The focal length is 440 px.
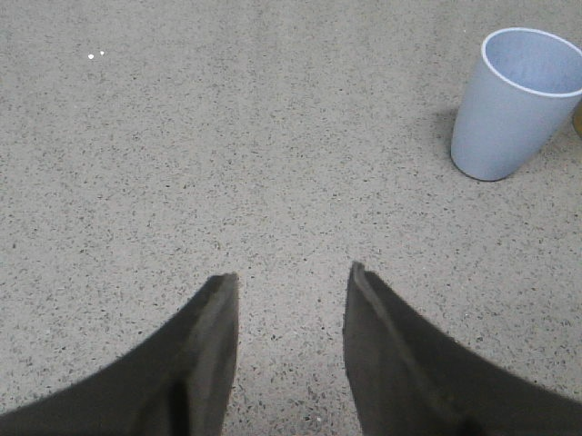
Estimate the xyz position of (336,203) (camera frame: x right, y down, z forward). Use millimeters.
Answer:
(37, 4, 362)

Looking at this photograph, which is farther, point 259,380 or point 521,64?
point 521,64

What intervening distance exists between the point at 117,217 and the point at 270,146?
0.459 ft

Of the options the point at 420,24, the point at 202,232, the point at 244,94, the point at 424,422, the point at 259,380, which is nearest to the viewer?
the point at 424,422

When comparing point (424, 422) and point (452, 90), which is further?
point (452, 90)

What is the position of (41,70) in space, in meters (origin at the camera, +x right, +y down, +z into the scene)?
(-0.246, -0.125, 0.442)

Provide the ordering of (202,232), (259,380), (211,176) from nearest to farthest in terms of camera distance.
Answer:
(259,380), (202,232), (211,176)

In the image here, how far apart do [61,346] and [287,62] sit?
1.096 feet

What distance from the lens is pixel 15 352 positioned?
0.28m

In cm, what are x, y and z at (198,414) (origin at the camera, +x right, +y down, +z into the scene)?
(-1.7, 4.0, 8.2)

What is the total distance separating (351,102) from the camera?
43.8 centimetres

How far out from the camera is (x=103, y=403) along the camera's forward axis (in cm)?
6.3

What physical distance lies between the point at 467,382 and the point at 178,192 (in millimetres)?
318

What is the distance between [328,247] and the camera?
337 mm

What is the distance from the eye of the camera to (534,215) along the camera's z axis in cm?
36.5

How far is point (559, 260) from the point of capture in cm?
34.0

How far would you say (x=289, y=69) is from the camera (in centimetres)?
46.4

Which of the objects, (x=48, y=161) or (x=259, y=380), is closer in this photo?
(x=259, y=380)

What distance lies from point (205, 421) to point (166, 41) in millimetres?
463

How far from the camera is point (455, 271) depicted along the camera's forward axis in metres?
0.33

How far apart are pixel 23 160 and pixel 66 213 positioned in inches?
2.88

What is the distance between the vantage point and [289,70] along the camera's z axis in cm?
46.3

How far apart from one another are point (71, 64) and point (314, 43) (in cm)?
25.2
